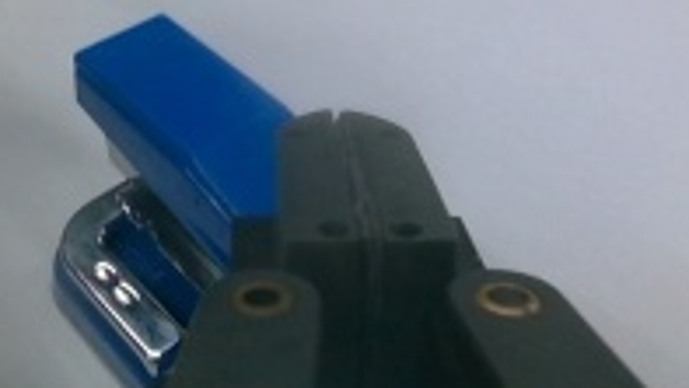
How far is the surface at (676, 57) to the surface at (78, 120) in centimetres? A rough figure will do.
Around 19 cm
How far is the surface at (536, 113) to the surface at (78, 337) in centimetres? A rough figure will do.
Around 14 cm
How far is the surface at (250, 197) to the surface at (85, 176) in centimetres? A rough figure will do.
Around 10 cm
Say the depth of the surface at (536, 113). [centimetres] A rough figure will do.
Around 23 cm
